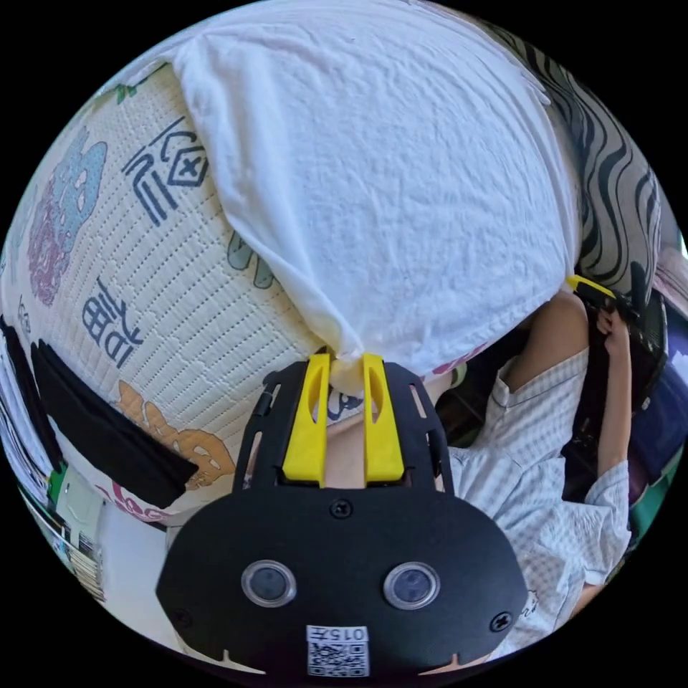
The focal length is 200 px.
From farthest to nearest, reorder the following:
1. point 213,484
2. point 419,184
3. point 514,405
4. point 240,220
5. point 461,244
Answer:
point 514,405 → point 213,484 → point 461,244 → point 419,184 → point 240,220

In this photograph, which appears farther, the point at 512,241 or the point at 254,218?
the point at 512,241

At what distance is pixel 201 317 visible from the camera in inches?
5.92

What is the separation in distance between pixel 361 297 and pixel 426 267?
7.8 cm

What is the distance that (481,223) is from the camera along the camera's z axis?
7.03 inches

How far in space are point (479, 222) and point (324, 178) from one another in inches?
7.19

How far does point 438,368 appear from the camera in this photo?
0.957 ft

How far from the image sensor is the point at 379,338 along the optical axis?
217 millimetres

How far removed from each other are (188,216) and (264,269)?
3.28 inches

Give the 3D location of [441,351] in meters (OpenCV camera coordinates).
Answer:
(0.129, 0.001, 0.256)

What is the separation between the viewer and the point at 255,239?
0.131 m

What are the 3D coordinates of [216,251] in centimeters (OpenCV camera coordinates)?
(-10.5, -8.1, 13.0)

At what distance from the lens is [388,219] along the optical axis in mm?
158

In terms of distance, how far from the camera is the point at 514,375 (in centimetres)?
43.2

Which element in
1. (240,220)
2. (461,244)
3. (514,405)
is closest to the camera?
(240,220)

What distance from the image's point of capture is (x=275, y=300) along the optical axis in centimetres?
16.6

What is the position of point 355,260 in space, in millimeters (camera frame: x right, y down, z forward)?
(8, -81, 170)

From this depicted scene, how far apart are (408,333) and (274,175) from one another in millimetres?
202

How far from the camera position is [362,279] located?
18.0 cm

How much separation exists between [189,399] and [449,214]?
1.141 feet

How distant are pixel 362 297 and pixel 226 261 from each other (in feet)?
0.416

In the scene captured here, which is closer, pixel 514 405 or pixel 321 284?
pixel 321 284

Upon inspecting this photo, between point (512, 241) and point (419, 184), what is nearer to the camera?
point (419, 184)
